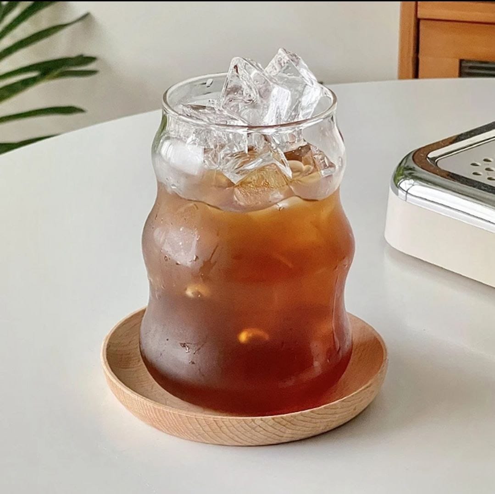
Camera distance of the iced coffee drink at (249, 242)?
48.3cm.
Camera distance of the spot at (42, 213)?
68.9cm.
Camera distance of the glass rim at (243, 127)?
46.8cm.
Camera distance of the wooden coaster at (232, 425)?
47.9cm.
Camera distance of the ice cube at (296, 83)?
51.1cm.
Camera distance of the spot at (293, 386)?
49.6cm.
